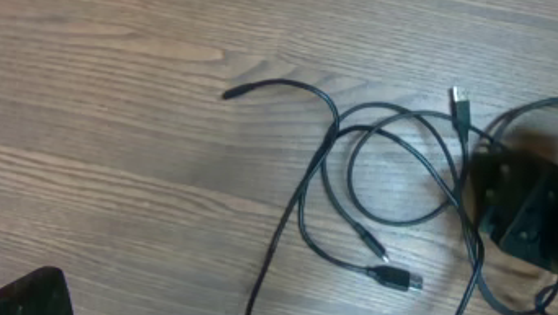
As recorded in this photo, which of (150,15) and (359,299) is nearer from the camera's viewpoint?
(359,299)

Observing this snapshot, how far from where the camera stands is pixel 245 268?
467mm

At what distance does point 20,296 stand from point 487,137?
17.01 inches

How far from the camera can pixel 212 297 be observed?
0.467 meters

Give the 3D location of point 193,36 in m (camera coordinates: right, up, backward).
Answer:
(-0.077, 0.110, -0.484)

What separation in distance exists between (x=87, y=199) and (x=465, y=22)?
14.65 inches

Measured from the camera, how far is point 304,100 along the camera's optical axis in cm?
47.2

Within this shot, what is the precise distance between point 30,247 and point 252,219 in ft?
0.625

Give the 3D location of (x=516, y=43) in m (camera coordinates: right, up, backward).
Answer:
(0.218, 0.104, -0.460)

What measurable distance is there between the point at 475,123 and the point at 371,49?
0.376 feet

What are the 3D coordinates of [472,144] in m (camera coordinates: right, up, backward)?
(0.172, 0.011, -0.458)

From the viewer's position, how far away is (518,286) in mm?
447

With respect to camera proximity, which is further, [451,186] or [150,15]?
[150,15]

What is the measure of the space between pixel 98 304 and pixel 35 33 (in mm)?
247

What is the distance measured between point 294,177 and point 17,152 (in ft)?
0.801

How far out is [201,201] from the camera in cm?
47.3

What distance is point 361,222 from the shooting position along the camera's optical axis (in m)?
0.461

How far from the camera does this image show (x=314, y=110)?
1.545 ft

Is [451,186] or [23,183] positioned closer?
[451,186]

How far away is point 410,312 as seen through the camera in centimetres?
45.4

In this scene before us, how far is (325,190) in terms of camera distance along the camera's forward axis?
465mm
